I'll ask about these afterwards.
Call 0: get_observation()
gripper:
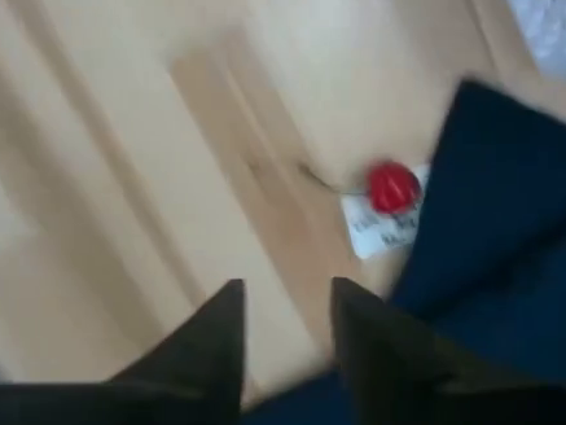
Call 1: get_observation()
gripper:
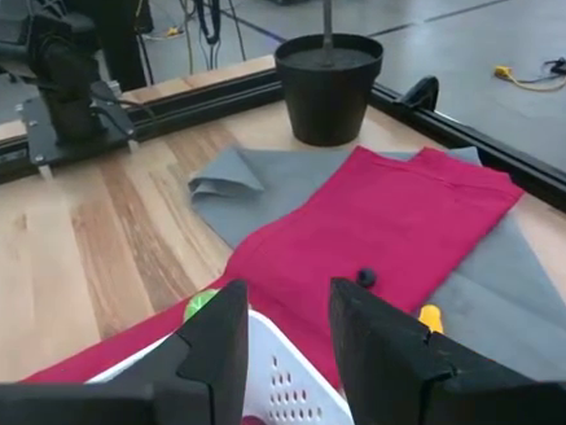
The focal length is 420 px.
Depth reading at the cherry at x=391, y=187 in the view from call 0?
0.200 metres
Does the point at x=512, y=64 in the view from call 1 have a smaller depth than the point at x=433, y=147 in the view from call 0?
nope
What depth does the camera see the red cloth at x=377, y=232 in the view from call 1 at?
0.365 metres
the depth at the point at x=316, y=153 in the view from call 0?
0.196 metres
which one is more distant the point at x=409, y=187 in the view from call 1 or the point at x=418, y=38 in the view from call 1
the point at x=418, y=38 in the view from call 1
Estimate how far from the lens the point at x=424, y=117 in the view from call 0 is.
0.201 metres
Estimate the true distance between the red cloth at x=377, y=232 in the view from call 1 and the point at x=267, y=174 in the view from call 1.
0.132 metres
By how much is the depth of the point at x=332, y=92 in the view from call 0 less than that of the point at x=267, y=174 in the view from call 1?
0.243 metres
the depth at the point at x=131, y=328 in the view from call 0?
0.197 metres
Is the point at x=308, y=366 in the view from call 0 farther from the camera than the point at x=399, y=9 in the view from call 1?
nope
